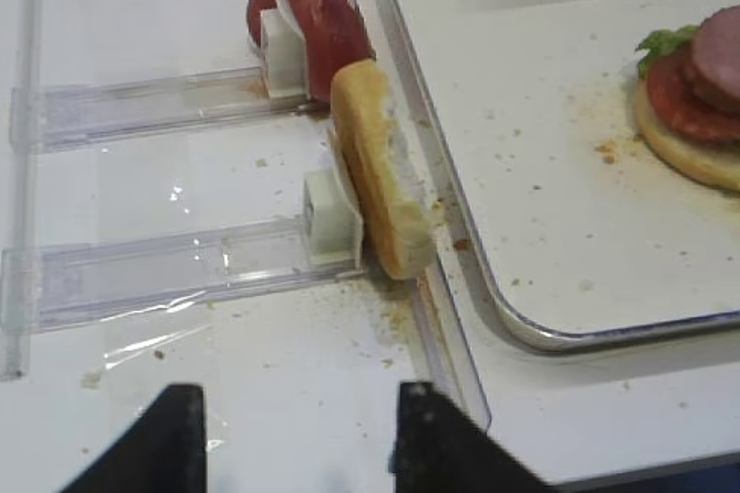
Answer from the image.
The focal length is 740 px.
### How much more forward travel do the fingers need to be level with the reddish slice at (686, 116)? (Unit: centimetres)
Approx. 23.2 cm.

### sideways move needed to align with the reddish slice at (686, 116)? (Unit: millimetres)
It comes to 176 mm right.

